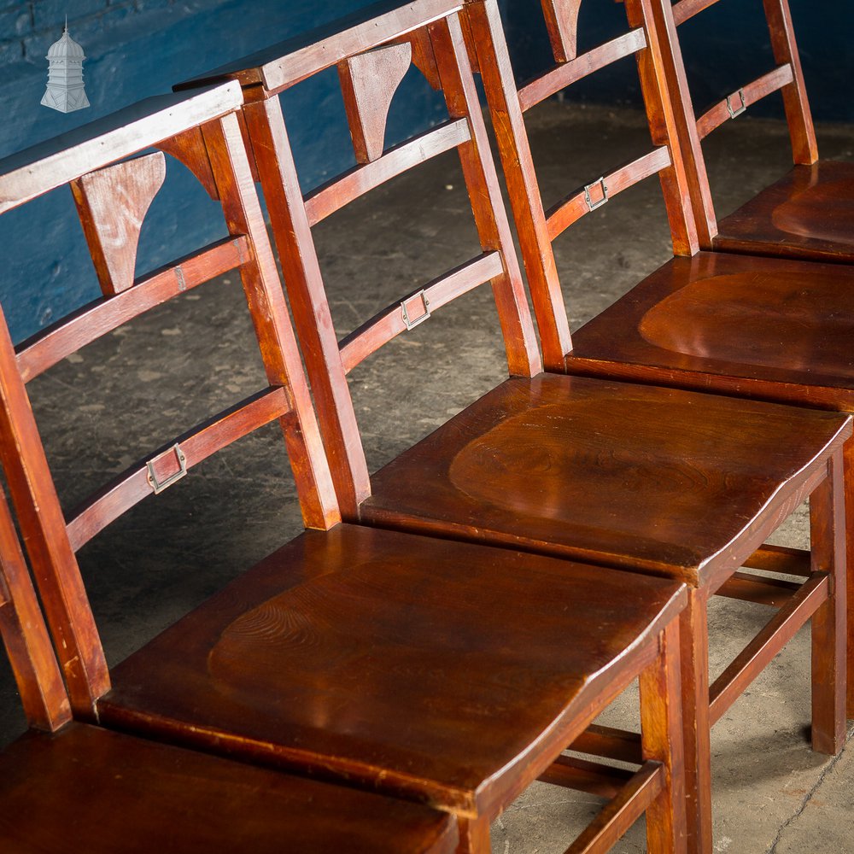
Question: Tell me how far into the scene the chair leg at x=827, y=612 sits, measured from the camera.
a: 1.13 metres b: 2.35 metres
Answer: b

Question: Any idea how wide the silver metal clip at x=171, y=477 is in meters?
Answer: 0.03 metres

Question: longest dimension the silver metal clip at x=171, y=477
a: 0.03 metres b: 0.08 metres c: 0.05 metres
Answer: c

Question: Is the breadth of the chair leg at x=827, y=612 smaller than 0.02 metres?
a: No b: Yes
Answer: a

